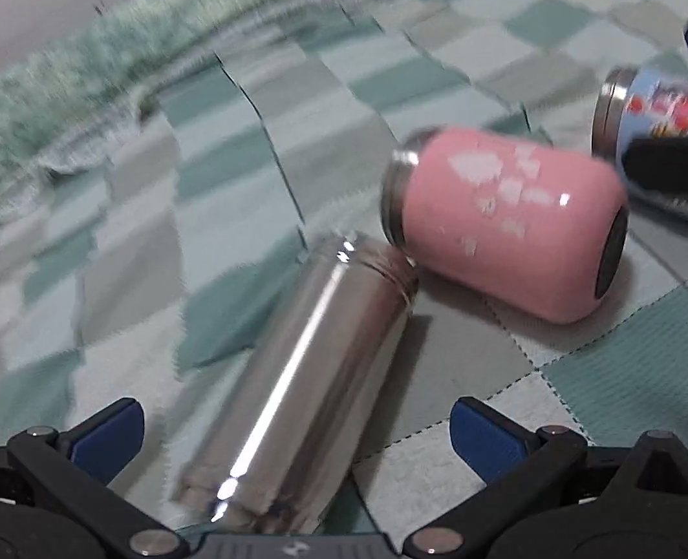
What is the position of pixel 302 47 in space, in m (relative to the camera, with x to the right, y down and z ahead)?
(-0.049, -0.301, 0.576)

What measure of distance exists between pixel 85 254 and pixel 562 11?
57.2cm

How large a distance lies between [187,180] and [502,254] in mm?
328

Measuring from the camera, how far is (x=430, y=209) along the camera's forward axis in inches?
8.79

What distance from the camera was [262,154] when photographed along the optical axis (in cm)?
42.3

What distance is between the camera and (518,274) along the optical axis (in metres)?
0.201

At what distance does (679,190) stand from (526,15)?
363 mm

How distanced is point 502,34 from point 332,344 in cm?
43.1

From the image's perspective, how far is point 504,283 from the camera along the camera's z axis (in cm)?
21.0

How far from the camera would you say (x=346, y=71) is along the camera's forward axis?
0.501 m

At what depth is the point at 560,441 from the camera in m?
0.092

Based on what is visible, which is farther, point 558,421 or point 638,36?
point 638,36

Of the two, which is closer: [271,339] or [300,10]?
[271,339]

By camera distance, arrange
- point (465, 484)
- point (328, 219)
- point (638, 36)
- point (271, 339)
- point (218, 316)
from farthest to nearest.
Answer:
point (638, 36), point (328, 219), point (218, 316), point (271, 339), point (465, 484)

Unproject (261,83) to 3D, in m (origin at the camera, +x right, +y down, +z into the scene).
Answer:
(-0.096, -0.236, 0.545)

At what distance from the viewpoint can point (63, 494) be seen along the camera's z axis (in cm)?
6.6

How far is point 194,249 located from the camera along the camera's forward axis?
0.356 meters

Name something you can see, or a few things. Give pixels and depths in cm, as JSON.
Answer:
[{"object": "pink cup", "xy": [507, 220], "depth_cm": 19.6}, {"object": "steel cup", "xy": [300, 394], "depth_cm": 18.4}]
